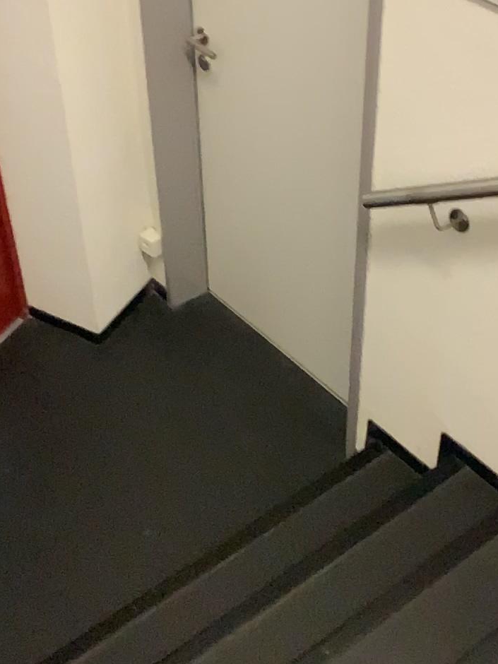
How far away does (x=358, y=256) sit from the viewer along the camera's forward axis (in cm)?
286

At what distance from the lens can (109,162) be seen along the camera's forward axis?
352 cm

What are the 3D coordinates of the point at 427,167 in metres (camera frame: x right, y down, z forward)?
(0.40, -0.37, 2.52)

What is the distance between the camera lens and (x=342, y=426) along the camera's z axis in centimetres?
326

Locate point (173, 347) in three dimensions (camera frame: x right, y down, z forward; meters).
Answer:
(-0.25, 0.05, 3.79)

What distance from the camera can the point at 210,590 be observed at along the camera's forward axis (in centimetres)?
279

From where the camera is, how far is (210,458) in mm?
3410

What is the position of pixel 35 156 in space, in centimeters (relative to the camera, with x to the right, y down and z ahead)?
(-64, -53, 336)

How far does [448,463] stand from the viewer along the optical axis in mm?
2950

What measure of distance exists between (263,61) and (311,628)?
60.3 inches

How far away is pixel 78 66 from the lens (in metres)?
3.16

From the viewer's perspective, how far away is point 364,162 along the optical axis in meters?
2.73

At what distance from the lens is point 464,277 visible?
259 centimetres
